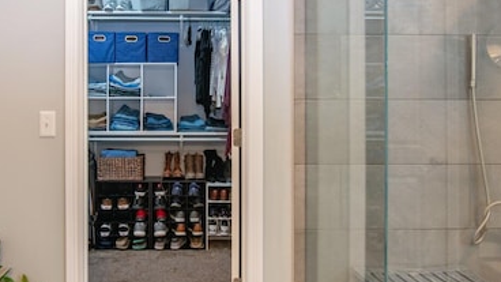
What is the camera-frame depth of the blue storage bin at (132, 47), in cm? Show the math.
Edges: (114, 47), (146, 47)
True span across the line of sight ≈ 26.9 cm
Span in pixels = 146 - 114 = 32 px
Focal length ≈ 420 px
Depth = focal length * true span / span in pixels = 420 * 26.9 / 32 = 353.1 cm
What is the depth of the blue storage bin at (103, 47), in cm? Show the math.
Edges: (101, 31), (101, 63)
True span across the line of sight ≈ 26.5 cm
Span in pixels = 63 - 31 = 32 px
Depth = focal length * true span / span in pixels = 420 * 26.5 / 32 = 347.8 cm
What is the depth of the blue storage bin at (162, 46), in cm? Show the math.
Edges: (147, 47), (179, 47)
True span across the line of sight ≈ 27.2 cm
Span in pixels = 179 - 147 = 32 px
Depth = focal length * true span / span in pixels = 420 * 27.2 / 32 = 357.0 cm
